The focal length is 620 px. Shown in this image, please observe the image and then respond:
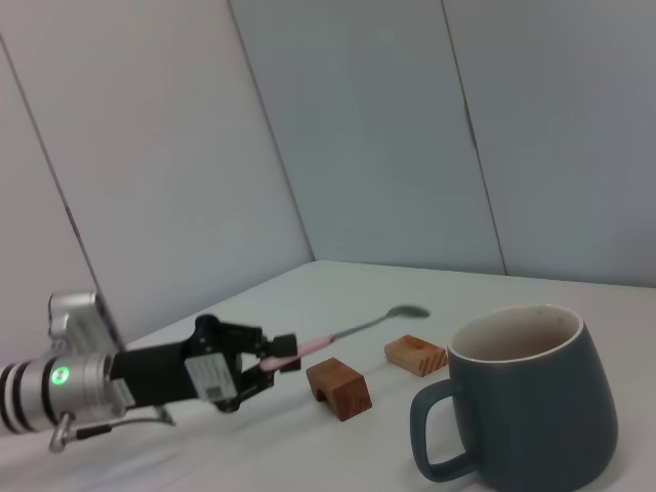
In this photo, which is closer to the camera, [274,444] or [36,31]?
[274,444]

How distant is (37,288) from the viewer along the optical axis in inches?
34.01

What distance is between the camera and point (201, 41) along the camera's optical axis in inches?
37.79

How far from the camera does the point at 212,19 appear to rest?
0.968m

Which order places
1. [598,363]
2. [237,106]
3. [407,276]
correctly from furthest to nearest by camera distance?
1. [237,106]
2. [407,276]
3. [598,363]

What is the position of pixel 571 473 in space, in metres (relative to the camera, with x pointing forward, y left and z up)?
(0.346, -0.131, -0.125)

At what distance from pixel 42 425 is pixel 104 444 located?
119 millimetres

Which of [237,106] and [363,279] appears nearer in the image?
[363,279]

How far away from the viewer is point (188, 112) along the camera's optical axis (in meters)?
0.956

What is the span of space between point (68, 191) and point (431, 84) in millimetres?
521

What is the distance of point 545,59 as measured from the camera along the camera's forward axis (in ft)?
1.941

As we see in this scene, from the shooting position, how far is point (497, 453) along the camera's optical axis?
1.163 ft

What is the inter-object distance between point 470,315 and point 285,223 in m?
0.477

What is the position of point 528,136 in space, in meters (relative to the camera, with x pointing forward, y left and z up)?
(0.640, -0.198, 0.113)

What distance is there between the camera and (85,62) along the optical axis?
0.877 meters

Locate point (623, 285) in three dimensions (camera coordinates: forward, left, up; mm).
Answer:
(619, -285, -38)

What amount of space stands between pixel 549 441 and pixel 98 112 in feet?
2.531

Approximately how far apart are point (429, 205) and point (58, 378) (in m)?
0.483

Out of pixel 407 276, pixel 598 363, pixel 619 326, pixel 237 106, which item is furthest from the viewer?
pixel 237 106

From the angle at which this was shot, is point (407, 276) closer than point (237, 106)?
Yes

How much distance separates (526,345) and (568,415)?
0.064m

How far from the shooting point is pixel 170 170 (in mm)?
947

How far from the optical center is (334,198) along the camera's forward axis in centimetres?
95.3
